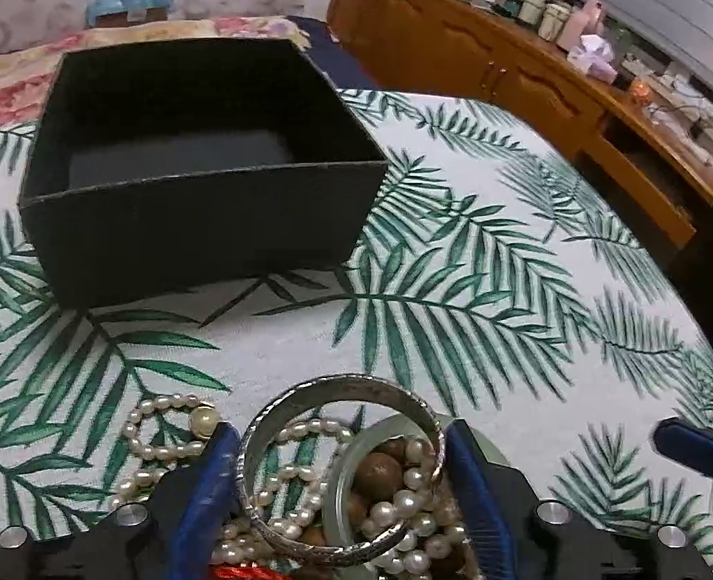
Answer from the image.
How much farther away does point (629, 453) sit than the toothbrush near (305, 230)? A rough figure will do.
I can't tell, because I don't see any toothbrush.
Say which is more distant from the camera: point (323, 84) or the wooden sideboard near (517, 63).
The wooden sideboard near (517, 63).
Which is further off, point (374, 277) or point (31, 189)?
Point (374, 277).
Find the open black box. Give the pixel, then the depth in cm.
(197, 174), 12 centimetres
